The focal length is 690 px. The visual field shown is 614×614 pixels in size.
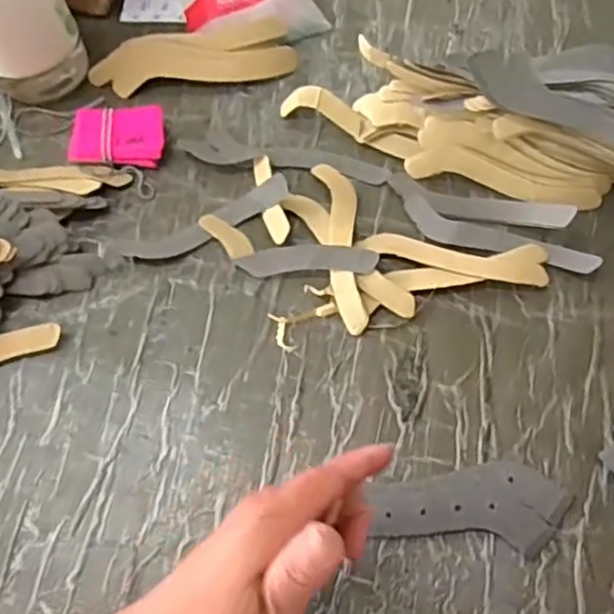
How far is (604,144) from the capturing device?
482 mm

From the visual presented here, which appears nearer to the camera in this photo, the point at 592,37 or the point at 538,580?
the point at 538,580

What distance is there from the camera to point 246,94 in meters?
0.594

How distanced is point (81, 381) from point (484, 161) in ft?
1.075

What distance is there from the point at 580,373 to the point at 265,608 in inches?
10.62

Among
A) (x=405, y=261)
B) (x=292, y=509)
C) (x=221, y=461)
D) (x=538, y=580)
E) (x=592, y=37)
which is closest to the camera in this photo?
(x=292, y=509)

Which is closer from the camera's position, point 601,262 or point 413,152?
point 601,262

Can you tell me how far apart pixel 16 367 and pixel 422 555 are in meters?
0.301

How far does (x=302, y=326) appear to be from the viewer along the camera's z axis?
48.8cm

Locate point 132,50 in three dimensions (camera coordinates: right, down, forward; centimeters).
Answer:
(-14.2, -21.5, 60.2)

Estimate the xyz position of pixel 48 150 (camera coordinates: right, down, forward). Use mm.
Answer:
(-202, -125, 581)

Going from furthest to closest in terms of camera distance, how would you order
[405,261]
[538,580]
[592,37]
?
[592,37], [405,261], [538,580]

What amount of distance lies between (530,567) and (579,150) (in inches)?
11.66

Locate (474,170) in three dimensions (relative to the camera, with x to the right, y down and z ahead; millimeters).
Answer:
(129, -104, 513)

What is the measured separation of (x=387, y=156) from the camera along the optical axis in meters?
0.546

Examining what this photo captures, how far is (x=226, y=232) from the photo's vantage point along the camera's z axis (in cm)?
52.4

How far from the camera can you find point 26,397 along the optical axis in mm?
484

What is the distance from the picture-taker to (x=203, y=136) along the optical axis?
578 mm

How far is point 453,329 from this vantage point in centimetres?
47.2

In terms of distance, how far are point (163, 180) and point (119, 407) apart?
18.8cm

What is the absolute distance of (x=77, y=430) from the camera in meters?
0.468

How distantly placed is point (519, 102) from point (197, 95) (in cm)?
26.9

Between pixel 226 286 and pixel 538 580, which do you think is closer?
pixel 538 580
